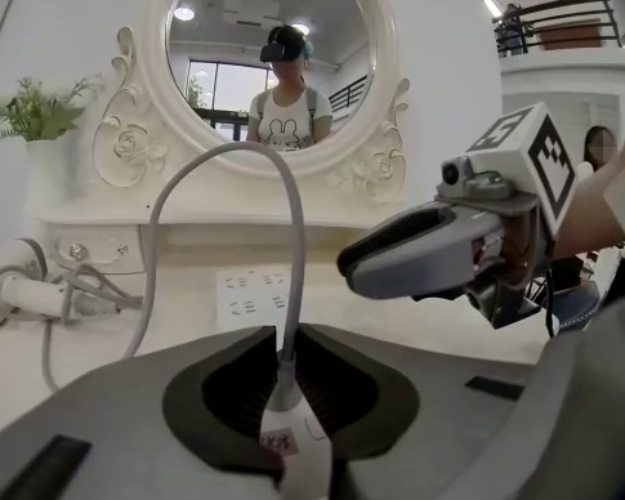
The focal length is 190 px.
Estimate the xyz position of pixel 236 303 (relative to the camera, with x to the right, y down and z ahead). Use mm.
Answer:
(-75, 55, 184)

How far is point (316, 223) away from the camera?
0.955 ft

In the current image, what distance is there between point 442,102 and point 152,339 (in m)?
0.792

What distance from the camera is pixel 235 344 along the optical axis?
0.260ft

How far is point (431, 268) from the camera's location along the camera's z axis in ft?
0.332

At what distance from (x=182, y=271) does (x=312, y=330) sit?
0.244 meters

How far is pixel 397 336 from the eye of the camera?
0.698 feet

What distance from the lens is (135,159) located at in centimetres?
22.7

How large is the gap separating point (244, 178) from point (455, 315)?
1.346 feet

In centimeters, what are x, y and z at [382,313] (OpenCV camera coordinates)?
(9.2, 8.5, 25.3)

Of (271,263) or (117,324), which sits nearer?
(117,324)

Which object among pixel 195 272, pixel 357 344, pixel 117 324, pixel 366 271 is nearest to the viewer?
pixel 357 344

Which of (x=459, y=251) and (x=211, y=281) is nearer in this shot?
(x=459, y=251)

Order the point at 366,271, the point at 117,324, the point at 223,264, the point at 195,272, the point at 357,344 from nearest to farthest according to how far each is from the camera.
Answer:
the point at 357,344, the point at 366,271, the point at 117,324, the point at 195,272, the point at 223,264

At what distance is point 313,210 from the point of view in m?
0.395

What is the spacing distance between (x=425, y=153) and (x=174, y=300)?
2.011 ft

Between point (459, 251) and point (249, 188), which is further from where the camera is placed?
point (249, 188)

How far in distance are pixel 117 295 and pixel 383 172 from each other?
1.724ft

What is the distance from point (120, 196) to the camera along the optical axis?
238 millimetres

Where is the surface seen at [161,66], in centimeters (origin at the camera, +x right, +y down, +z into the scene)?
(-24.2, -30.3, 17.7)

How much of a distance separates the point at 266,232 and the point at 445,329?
1.088ft

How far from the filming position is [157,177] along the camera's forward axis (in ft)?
0.853

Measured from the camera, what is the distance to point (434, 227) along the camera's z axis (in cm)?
11.4
